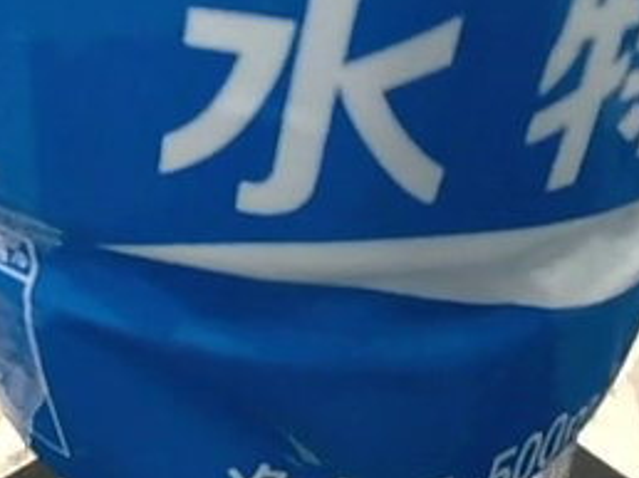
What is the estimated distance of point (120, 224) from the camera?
2.03 inches

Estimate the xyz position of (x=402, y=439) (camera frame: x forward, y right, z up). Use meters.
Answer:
(0.059, 0.005, -0.012)

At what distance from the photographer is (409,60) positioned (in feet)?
0.146

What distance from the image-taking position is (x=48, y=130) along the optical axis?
1.95 inches

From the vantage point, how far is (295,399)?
56 mm

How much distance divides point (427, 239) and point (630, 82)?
0.013 meters

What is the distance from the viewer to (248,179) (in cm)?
4.9

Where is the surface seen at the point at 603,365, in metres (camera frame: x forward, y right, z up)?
(0.063, 0.019, -0.008)

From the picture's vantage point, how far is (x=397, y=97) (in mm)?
46

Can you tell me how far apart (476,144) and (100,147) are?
0.061 ft

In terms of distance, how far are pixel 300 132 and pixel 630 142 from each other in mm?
18

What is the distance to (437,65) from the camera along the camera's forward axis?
45 mm

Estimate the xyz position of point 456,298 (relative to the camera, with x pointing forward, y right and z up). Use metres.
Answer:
(0.054, 0.008, -0.003)

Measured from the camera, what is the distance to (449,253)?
0.052 meters

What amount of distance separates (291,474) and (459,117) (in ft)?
0.086

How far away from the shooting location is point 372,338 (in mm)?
54
